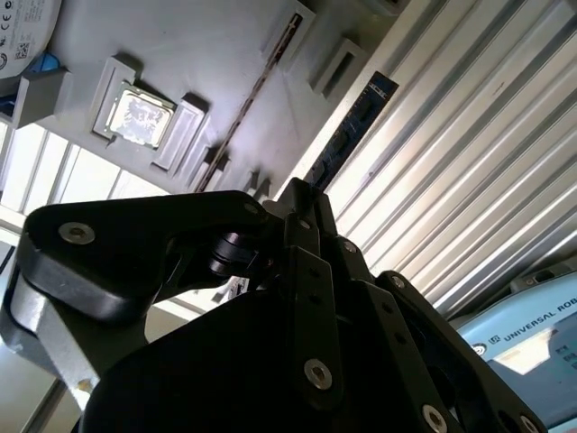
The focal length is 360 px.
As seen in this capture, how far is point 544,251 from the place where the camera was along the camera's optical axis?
0.310m

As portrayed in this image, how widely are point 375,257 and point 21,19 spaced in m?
0.285

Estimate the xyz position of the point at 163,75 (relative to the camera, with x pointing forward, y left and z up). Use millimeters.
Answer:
(228, 80, 90)

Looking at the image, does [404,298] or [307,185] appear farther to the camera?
[307,185]

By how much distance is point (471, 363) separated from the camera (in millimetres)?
90

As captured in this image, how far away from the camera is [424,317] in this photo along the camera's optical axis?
4.05 inches

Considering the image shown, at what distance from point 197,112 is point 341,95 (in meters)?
0.095

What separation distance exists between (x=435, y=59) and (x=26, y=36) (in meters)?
0.241

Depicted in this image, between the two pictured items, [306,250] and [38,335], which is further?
[306,250]

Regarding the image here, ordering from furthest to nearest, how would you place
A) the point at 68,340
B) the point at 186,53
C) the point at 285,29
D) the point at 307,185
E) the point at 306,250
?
1. the point at 186,53
2. the point at 285,29
3. the point at 307,185
4. the point at 306,250
5. the point at 68,340

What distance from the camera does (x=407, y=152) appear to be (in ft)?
0.864

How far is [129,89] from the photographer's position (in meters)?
0.223

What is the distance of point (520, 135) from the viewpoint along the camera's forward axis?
257mm

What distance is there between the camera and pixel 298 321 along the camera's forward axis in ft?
0.235

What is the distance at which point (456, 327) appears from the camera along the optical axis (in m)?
0.319

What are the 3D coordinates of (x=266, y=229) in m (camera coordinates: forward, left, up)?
(0.109, 0.006, -0.004)

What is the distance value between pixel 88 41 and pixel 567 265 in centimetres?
39.2

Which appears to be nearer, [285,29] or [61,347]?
[61,347]

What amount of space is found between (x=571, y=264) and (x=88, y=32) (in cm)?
39.5

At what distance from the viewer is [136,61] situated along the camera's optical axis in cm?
22.4

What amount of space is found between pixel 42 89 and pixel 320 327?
23.0cm

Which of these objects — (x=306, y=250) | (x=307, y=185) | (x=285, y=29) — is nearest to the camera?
(x=306, y=250)

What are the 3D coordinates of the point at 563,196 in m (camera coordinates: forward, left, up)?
(0.283, -0.221, 0.016)
